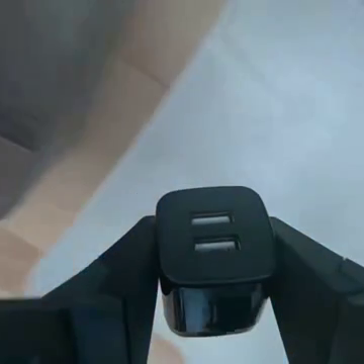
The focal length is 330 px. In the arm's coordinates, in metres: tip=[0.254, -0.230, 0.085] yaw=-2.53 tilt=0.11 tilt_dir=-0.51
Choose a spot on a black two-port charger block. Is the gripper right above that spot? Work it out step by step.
Black two-port charger block: pixel (211, 257)
Where the gripper would land: (201, 238)
Offset right in the image ≈ 0.001 m
Offset up in the image ≈ 0.007 m (as if seen from straight overhead; perspective puts the point's pixel below the landing spot)
Image right, in the arm's axes = (cos(yaw), sin(yaw)) = (cos(-2.53), sin(-2.53)) = (-0.819, -0.574)
Image up, in the arm's axes = (-sin(yaw), cos(yaw)) = (0.574, -0.819)
Move = offset right * image right + offset up * image up = 0.001 * (-0.819, -0.574) + 0.007 * (0.574, -0.819) = (0.003, -0.006) m
New position = tip + move = (0.254, -0.230) + (0.003, -0.006) = (0.257, -0.236) m
Distance to move = sqrt(0.003^2 + (-0.006)^2) = 0.007 m
Lined up (within 0.02 m)? 0.007 < 0.02, so yes
